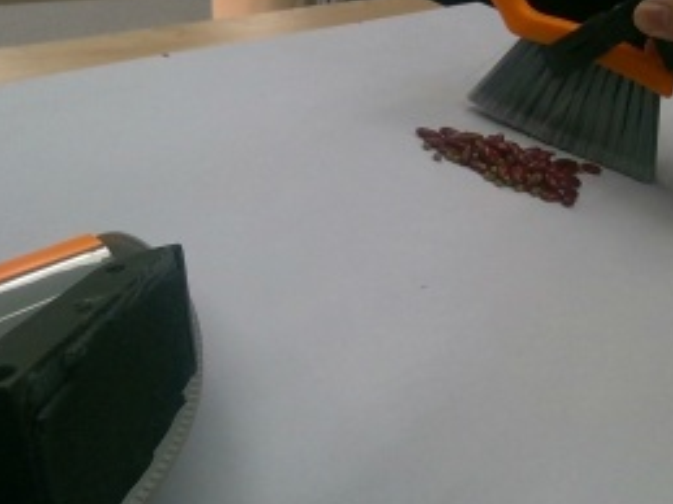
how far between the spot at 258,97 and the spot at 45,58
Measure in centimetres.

16.5 centimetres

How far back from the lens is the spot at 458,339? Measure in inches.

9.4 inches

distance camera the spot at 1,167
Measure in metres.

0.306 metres

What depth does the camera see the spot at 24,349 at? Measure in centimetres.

6.5 centimetres

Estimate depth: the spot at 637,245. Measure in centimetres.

30.2 centimetres

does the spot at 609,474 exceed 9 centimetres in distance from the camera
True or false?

True

